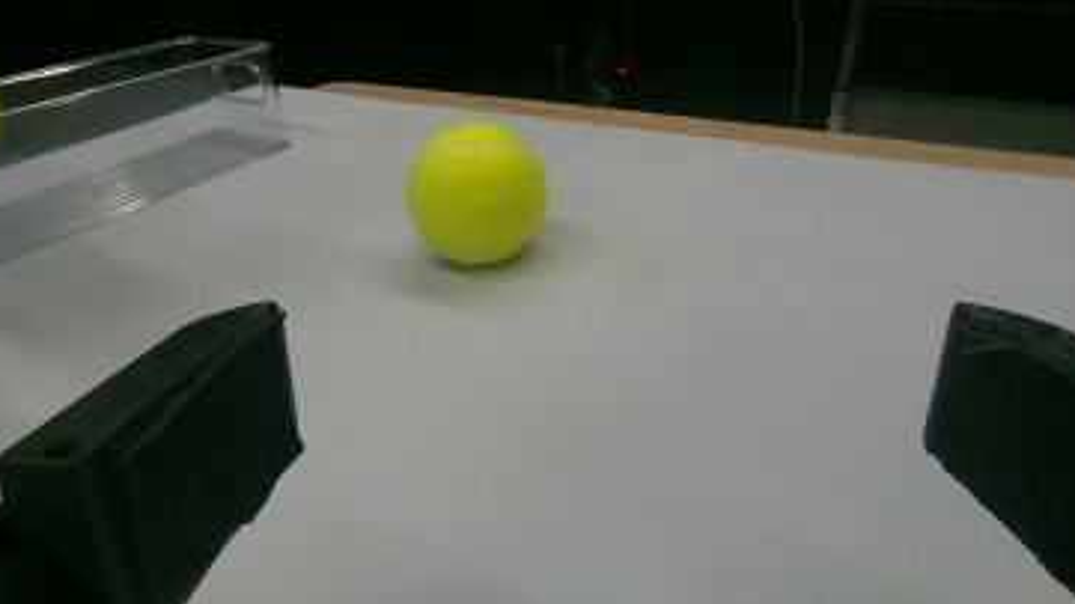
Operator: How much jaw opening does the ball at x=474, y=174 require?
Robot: Probably around 2.4 inches.
